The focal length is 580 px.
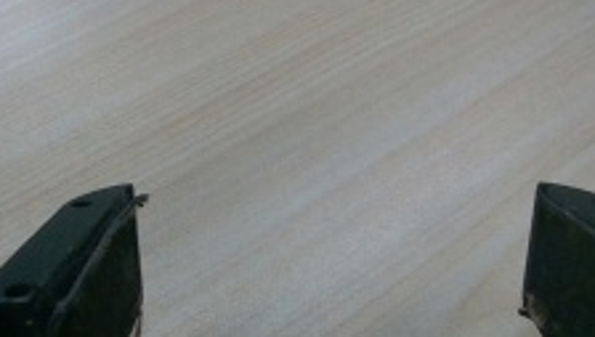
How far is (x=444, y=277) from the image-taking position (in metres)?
0.13

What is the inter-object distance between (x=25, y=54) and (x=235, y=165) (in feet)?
0.25

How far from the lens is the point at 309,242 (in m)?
0.14

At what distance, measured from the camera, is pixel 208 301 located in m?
0.13

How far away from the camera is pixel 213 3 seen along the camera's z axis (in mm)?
181

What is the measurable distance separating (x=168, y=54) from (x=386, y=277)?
9.0cm

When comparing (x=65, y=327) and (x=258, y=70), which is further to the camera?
(x=258, y=70)

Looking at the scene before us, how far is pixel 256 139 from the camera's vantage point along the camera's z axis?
0.15 meters

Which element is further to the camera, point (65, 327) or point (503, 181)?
point (503, 181)

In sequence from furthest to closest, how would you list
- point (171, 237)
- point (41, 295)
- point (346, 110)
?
point (346, 110) → point (171, 237) → point (41, 295)

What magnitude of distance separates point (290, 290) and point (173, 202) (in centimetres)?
3.7

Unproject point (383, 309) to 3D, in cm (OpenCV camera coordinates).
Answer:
(1.9, 3.1, 12.9)

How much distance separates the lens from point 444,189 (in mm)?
145

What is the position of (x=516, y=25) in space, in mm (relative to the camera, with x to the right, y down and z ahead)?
(67, -44, 177)

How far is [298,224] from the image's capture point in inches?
5.50

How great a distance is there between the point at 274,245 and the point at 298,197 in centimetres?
1.4

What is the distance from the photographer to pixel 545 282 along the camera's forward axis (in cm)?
7.9

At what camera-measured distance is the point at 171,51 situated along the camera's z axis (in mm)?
170

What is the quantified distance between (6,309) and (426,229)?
9.8cm

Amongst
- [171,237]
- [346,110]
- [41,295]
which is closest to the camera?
[41,295]

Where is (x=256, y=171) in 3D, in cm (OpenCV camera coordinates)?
(-1.1, 0.1, 14.8)
